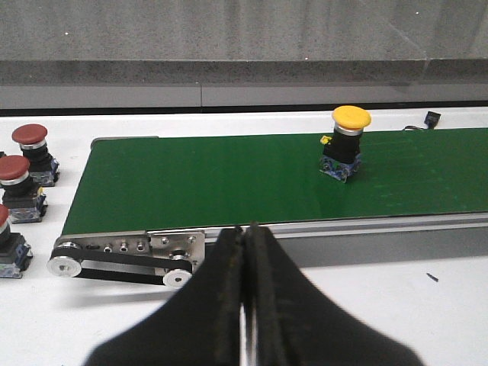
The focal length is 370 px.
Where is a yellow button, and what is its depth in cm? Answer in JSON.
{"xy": [351, 117], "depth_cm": 38.1}
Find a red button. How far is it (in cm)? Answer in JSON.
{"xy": [31, 133], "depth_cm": 44.5}
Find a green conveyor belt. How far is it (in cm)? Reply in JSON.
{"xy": [192, 182], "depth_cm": 39.5}
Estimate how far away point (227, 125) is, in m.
0.615
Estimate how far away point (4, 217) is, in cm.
34.3
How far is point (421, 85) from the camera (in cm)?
66.1
